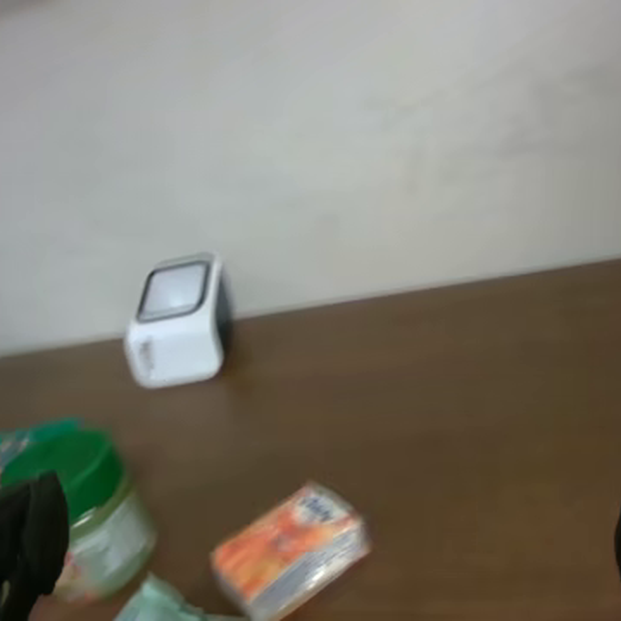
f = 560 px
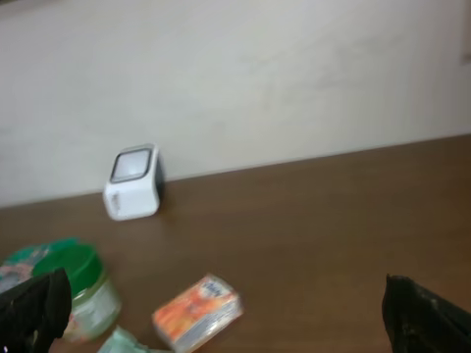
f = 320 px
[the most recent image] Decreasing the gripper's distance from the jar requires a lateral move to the left.
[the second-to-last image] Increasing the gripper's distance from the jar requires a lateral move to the right.
